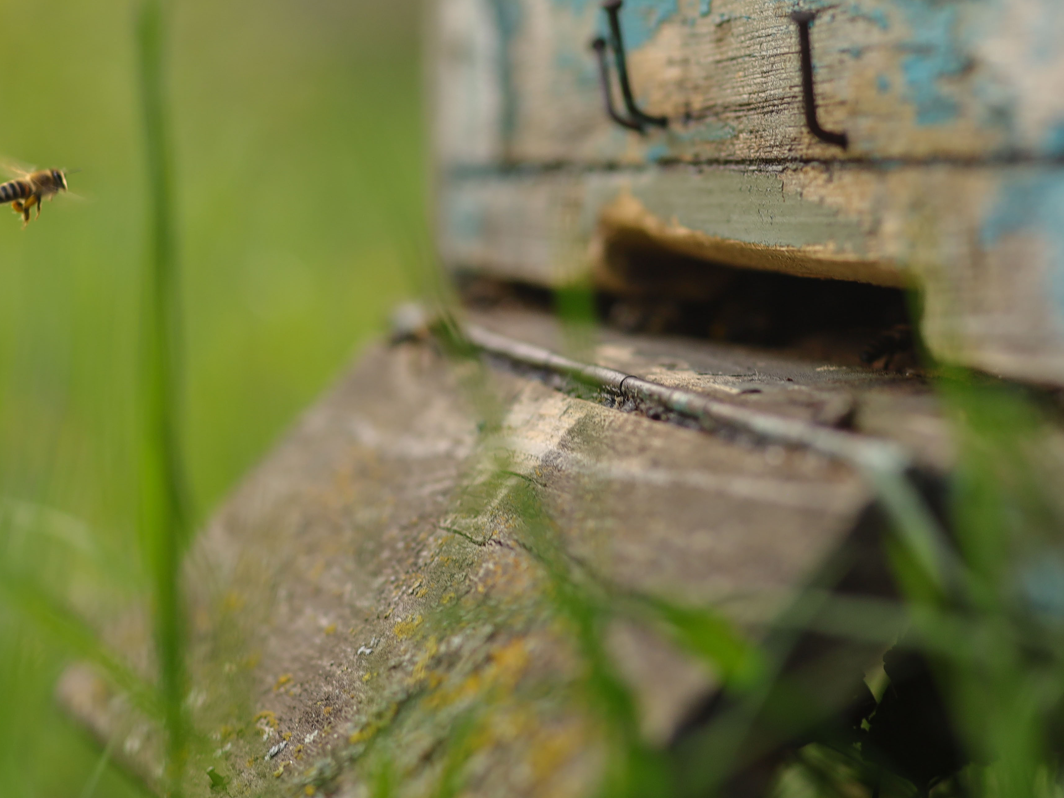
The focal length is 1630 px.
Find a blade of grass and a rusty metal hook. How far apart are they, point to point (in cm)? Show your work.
Blade of grass: at (165, 384), depth ~ 31.3 cm
Rusty metal hook: at (812, 81), depth ~ 31.6 cm
Offset across the image ~ 13.8 cm
Depth offset = 31.6 - 31.3 = 0.3 cm
Total distance = sqrt(offset across the image**2 + depth offset**2) = sqrt(13.8**2 + 0.3**2) = 13.8 cm
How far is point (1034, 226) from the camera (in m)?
0.293
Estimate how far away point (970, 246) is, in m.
0.303
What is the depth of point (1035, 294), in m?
0.293
